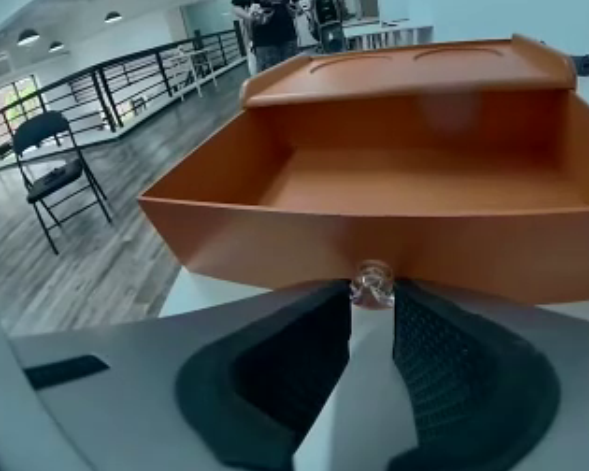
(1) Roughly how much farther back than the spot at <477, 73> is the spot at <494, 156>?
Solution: around 0.033 m
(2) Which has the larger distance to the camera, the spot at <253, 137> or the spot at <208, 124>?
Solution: the spot at <208, 124>
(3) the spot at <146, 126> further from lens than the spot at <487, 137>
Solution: yes
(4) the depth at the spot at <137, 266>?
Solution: around 1.529 m
